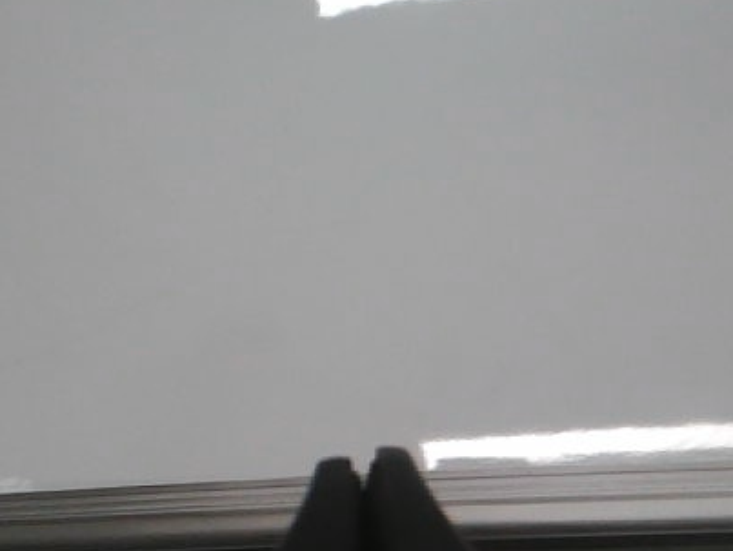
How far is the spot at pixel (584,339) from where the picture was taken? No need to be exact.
294 millimetres.
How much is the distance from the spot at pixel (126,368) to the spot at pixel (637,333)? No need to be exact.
Roughly 175 millimetres in a straight line.
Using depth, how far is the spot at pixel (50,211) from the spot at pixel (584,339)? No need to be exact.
They're about 198 millimetres apart.
